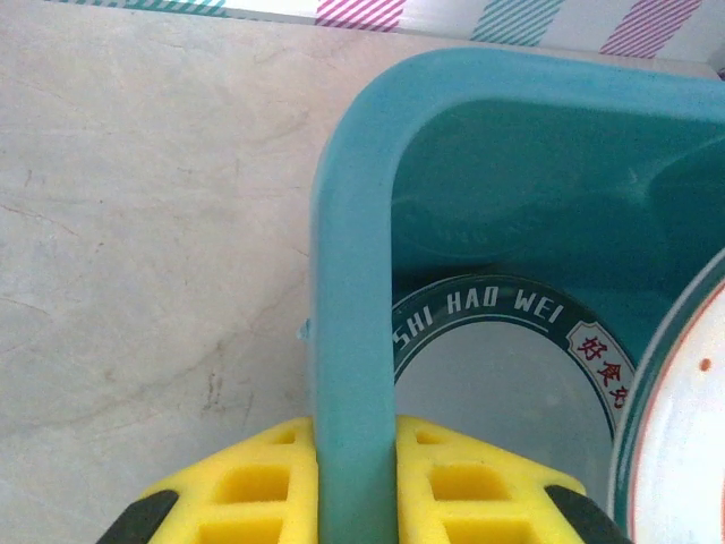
Prompt: For the surface at <24, 289> and the surface at <689, 34>, whose distance to the camera is larger? Tell me briefly.
Response: The surface at <689, 34>.

Prompt: Of the surface at <374, 491> and the surface at <287, 247>, is the latter farther from the camera?
Response: Yes

Prompt: please estimate depth for the surface at <458, 77>
[cm] Roughly is fine. Tell me briefly.
Response: That's 10 centimetres.

Prompt: How far from the camera would you say the surface at <237, 71> is, in cm? Roughly is fine. Tell me briefly.
Response: It's roughly 38 centimetres from the lens.

Prompt: What's the camera depth reading for the surface at <604, 264>, in cm? Roughly is fine. Tell me briefly.
Response: Looks like 23 centimetres.

